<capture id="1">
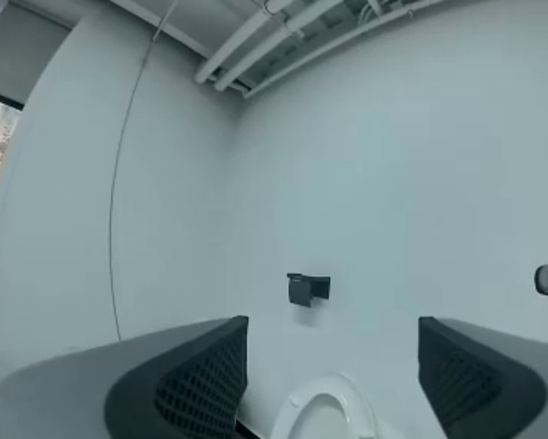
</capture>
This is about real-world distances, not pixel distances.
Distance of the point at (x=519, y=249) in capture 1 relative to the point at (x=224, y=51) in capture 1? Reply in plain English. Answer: It comes to 204.4 centimetres.
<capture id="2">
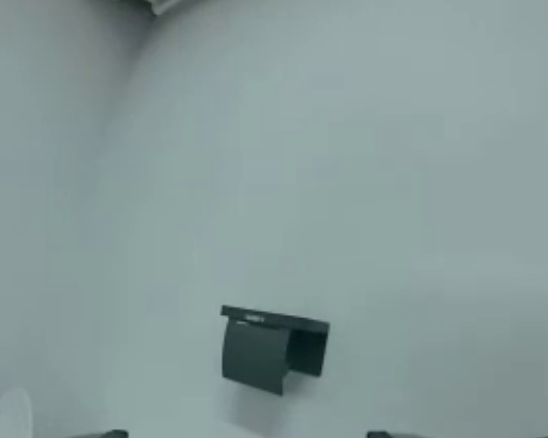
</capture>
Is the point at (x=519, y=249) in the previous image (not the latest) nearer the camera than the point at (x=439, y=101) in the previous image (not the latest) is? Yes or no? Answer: Yes.
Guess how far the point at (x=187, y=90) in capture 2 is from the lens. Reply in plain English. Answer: That's 113.7 centimetres.
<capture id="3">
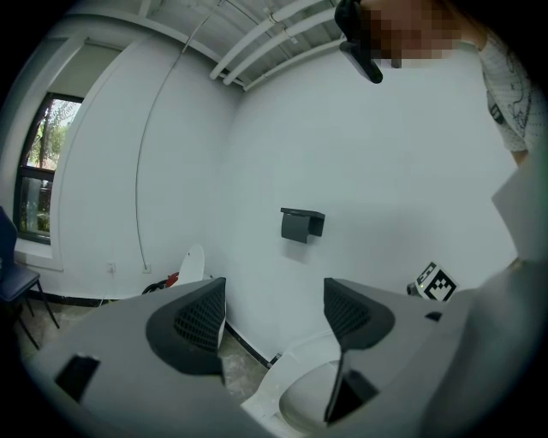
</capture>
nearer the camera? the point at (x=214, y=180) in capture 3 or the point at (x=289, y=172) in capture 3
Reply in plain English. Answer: The point at (x=289, y=172) in capture 3 is nearer.
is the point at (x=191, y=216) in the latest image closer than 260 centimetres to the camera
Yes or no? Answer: Yes.
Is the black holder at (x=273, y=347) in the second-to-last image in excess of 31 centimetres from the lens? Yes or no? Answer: Yes.
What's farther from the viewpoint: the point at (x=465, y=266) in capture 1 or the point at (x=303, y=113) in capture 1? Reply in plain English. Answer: The point at (x=303, y=113) in capture 1 is farther.
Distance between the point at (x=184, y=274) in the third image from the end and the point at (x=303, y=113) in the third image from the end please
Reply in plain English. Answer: The distance is about 142.0 centimetres.
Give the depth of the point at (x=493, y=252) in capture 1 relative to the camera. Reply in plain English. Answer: Looks like 51.8 centimetres.
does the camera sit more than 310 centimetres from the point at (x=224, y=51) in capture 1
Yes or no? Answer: No.
